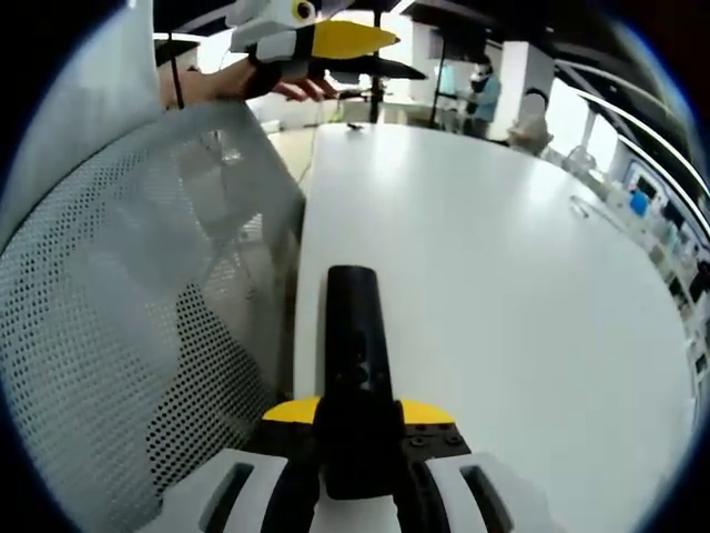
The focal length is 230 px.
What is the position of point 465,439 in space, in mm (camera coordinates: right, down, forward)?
(64, 90, 107)

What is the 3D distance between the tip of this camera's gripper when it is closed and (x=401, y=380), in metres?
0.017

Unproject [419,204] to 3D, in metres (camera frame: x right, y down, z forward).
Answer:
(0.077, -0.100, 0.266)

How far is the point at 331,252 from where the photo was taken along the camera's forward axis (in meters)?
0.204

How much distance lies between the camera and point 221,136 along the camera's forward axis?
15.1 cm

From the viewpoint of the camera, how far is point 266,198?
20.8 cm

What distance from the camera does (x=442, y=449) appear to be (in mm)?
63

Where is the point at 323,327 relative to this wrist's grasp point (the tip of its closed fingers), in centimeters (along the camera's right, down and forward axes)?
(-3.4, -2.8, 2.9)

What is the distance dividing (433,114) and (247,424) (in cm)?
211.7

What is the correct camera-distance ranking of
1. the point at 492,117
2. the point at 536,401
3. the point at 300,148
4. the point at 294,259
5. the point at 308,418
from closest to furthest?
the point at 308,418 < the point at 536,401 < the point at 294,259 < the point at 492,117 < the point at 300,148

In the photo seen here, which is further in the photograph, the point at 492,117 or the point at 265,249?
the point at 492,117

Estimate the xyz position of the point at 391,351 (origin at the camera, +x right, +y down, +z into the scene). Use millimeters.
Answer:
(22, 41, 146)

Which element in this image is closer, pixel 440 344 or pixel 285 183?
pixel 440 344

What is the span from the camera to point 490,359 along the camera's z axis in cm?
14.1

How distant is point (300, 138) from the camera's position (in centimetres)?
274.2

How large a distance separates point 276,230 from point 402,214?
134 millimetres

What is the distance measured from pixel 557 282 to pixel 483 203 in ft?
0.502

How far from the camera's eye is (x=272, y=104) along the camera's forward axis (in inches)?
104.34

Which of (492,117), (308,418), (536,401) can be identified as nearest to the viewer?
(308,418)

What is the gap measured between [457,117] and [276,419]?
2.376 meters

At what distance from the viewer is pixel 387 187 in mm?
293

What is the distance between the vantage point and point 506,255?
21.3 cm

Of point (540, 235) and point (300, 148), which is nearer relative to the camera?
point (540, 235)

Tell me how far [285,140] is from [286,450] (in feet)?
11.561

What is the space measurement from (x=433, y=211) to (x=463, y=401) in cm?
21.0

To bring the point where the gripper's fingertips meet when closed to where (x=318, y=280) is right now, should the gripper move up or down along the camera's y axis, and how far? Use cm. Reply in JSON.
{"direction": "up", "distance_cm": 6.1}

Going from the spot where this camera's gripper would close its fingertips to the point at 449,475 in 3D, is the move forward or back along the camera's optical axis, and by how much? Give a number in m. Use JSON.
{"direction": "back", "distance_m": 0.083}
